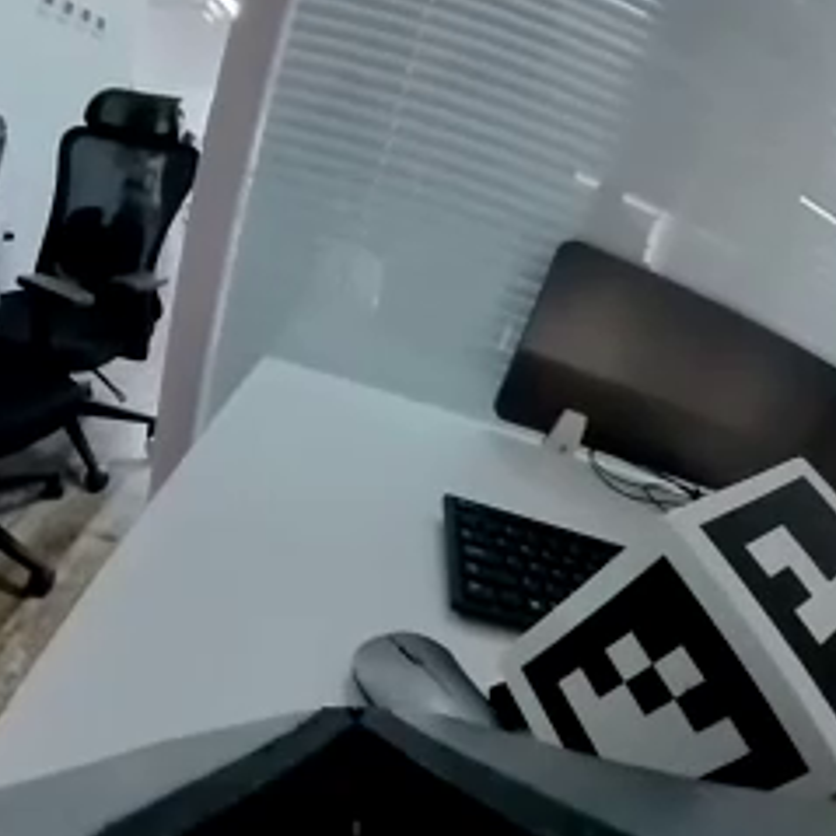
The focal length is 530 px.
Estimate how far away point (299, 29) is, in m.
0.519
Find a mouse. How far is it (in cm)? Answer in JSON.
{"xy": [400, 673], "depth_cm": 25.5}
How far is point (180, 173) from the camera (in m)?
1.553
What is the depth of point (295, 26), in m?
0.518
